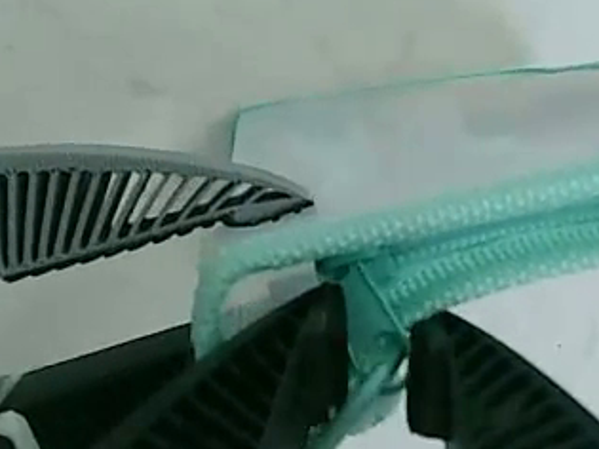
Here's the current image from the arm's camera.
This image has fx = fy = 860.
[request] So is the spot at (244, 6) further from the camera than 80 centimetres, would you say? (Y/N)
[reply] N
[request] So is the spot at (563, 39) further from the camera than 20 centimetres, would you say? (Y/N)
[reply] Y
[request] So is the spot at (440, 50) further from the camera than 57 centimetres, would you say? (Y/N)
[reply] N
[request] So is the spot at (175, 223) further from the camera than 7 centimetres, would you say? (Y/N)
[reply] Y
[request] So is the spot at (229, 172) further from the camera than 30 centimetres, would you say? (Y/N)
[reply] N
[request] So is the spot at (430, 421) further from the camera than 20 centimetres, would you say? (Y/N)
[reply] N
